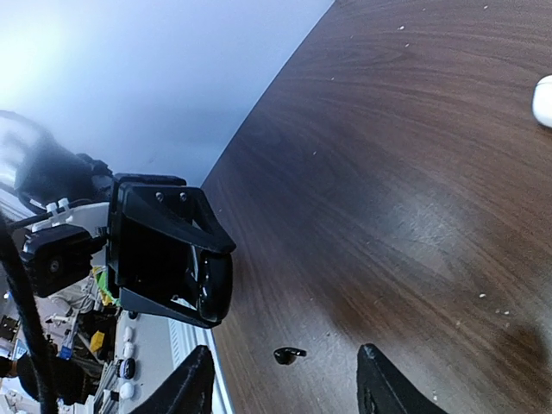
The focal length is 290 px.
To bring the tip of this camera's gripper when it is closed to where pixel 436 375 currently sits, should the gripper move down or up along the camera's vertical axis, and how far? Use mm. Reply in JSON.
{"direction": "down", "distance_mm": 59}

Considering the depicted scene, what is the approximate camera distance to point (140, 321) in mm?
675

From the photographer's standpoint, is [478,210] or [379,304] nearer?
[478,210]

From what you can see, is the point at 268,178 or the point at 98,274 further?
the point at 98,274

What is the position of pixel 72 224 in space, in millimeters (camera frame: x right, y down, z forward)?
(-146, 14, 170)

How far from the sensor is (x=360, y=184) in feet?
0.971

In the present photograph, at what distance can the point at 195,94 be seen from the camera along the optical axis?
68.2 centimetres

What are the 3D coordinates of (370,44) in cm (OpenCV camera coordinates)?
(14.4, -25.6, 40.3)

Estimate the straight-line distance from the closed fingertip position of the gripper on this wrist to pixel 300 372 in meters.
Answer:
0.183

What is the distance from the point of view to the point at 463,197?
0.198 metres

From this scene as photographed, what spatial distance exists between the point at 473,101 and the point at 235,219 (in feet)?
1.283

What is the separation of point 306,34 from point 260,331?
73.5cm

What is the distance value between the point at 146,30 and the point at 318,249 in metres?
0.653

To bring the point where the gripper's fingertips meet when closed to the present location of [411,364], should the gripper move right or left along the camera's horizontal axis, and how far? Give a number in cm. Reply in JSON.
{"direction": "right", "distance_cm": 9.1}

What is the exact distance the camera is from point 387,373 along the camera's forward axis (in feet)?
0.226

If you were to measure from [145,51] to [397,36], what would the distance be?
567 mm

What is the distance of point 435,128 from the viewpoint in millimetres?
246

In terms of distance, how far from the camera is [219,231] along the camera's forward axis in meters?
0.182

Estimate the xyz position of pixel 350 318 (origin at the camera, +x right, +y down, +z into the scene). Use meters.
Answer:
(0.060, 0.097, 0.233)

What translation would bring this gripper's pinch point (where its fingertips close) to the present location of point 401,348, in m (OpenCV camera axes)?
(0.087, 0.050, 0.092)

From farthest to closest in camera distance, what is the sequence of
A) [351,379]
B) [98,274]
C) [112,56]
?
[98,274] → [112,56] → [351,379]

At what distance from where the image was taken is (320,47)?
1.815ft

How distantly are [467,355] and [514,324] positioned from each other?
0.037 metres

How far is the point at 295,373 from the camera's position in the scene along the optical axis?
0.811ft

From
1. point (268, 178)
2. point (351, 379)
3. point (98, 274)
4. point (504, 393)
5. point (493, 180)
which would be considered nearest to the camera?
point (504, 393)

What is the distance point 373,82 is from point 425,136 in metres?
0.142

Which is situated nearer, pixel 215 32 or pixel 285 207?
pixel 285 207
